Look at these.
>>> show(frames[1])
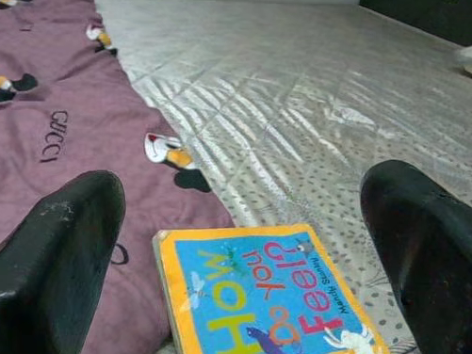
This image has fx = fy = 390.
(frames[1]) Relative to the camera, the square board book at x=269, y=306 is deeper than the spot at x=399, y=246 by 0.254 m.
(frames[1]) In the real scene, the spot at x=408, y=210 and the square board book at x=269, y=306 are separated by 0.280 m, point to point.
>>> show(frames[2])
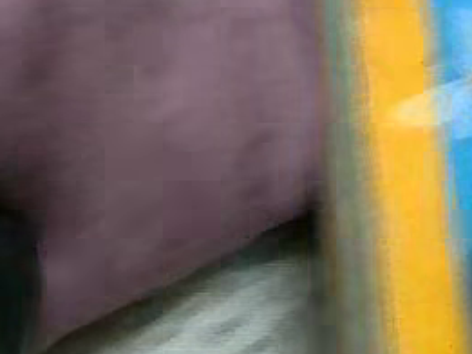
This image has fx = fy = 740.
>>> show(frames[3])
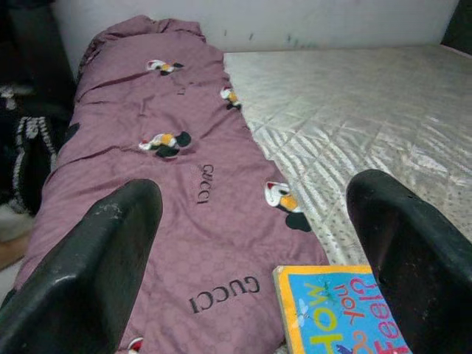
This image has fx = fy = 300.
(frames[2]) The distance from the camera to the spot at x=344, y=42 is 0.124 m.
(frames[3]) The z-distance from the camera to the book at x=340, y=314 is 0.390 m.
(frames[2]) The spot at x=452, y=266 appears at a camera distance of 0.105 m.
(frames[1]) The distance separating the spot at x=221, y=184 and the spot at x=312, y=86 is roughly 0.429 m.
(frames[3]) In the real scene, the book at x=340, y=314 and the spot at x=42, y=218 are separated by 0.510 m, point to point.
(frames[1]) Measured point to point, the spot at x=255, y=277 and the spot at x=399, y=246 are 0.287 m apart.
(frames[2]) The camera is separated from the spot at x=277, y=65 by 0.113 m.
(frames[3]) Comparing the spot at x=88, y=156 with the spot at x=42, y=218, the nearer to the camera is the spot at x=42, y=218.
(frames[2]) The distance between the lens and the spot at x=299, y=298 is 0.119 m.
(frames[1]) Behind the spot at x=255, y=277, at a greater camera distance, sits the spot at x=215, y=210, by 0.084 m.
